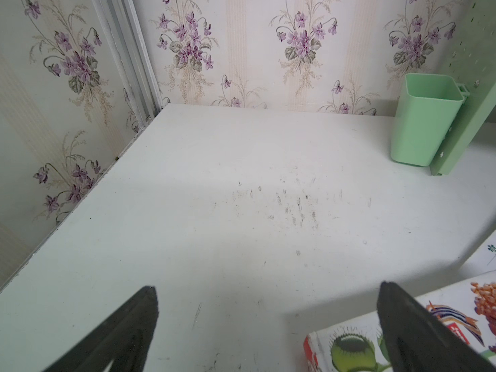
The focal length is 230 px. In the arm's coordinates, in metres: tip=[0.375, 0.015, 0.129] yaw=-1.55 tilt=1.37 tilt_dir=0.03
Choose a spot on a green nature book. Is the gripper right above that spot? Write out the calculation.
Green nature book: at (493, 317)
Spot straight below the gripper: below the picture
Error right in the picture ≈ 0.167 m
Error up in the picture ≈ 0.025 m
Picture right, in the arm's axes = (cos(yaw), sin(yaw)) = (cos(-1.55), sin(-1.55)) = (0.021, -1.000)
Picture up, in the arm's axes = (-sin(yaw), cos(yaw)) = (1.000, 0.021)
Move = error right * picture right + error up * picture up = 0.167 * (0.021, -1.000) + 0.025 * (1.000, 0.021) = (0.029, -0.166) m
New position = tip + move = (0.375, 0.015) + (0.029, -0.166) = (0.404, -0.151) m
Length of the move = sqrt(0.029^2 + (-0.166)^2) = 0.169 m
Lined up (within 0.02 m)? 0.169 >= 0.02, so no
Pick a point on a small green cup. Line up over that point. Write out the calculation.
Small green cup: at (419, 113)
Spot straight below the gripper: below the picture
Error right in the picture ≈ 0.193 m
Error up in the picture ≈ 0.224 m
Picture right, in the arm's axes = (cos(yaw), sin(yaw)) = (cos(-1.55), sin(-1.55)) = (0.021, -1.000)
Picture up, in the arm's axes = (-sin(yaw), cos(yaw)) = (1.000, 0.021)
Move = error right * picture right + error up * picture up = 0.193 * (0.021, -1.000) + 0.224 * (1.000, 0.021) = (0.228, -0.188) m
New position = tip + move = (0.375, 0.015) + (0.228, -0.188) = (0.603, -0.173) m
Length of the move = sqrt(0.228^2 + (-0.188)^2) = 0.296 m
Lined up before the move (within 0.02 m)? 0.296 >= 0.02, so no
